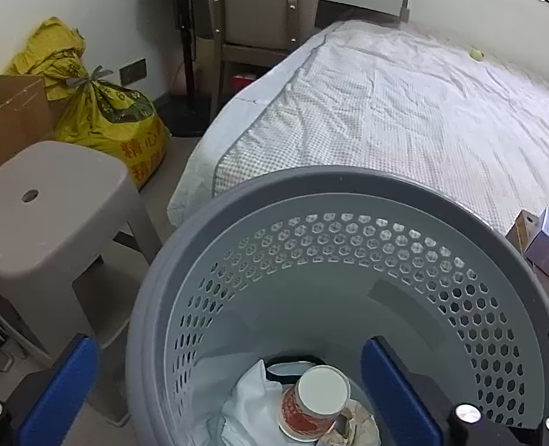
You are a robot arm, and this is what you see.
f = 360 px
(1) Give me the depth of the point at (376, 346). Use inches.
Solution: 4.0 in
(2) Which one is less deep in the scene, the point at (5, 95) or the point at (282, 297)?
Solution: the point at (282, 297)
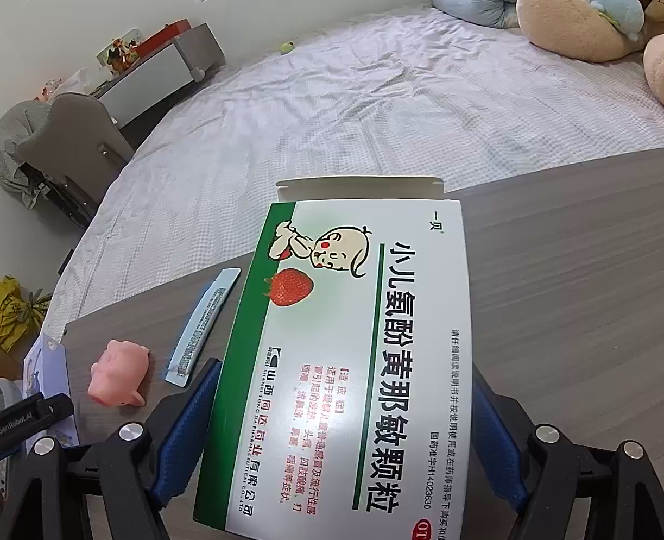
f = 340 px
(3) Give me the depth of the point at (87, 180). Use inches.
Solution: 40.9 in
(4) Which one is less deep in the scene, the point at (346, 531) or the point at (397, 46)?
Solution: the point at (346, 531)
